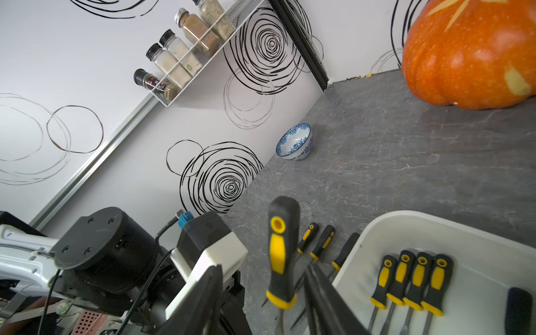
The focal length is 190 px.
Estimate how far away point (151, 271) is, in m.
0.191
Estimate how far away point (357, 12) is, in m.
0.510
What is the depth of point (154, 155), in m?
0.588
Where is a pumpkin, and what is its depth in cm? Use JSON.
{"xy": [469, 54], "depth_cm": 23.9}
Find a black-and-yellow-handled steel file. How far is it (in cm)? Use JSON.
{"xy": [283, 211], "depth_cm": 9.2}
